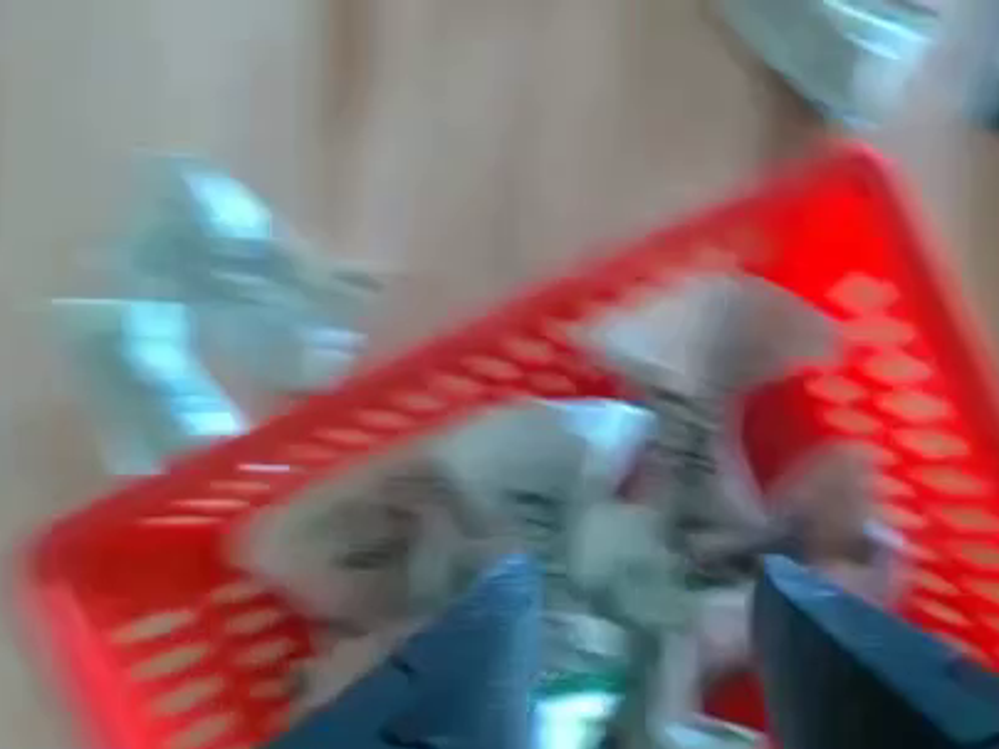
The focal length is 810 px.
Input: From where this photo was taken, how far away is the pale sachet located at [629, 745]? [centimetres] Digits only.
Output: 14.6
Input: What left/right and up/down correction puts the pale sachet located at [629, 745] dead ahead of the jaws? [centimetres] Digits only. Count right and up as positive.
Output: (-0.1, -4.6)
